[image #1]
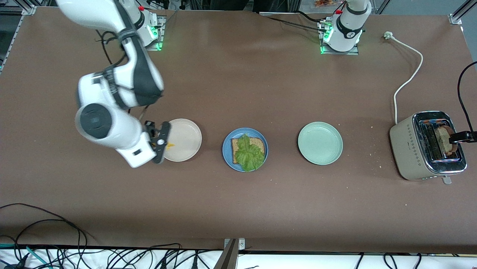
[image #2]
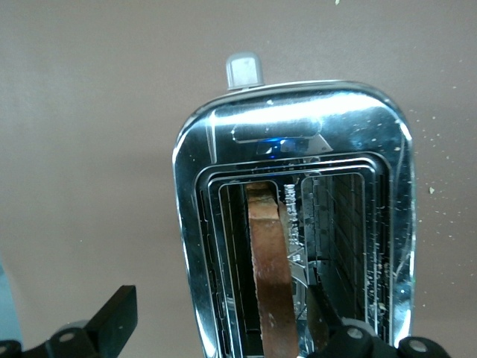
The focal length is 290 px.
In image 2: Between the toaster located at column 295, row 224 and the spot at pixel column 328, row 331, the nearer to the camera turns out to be the spot at pixel column 328, row 331.
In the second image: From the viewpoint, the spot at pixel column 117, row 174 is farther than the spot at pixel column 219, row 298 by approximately nineteen centimetres.
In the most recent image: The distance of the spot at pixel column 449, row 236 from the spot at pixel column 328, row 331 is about thirty-three centimetres.
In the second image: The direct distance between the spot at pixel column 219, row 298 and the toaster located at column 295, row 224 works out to seven centimetres.
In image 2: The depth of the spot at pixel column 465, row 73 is thirty-one centimetres.
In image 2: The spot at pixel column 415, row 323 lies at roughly thirty-nine centimetres from the camera.
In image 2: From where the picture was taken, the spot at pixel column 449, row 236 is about thirty-five centimetres away.
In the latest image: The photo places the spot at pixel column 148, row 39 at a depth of thirty-four centimetres.
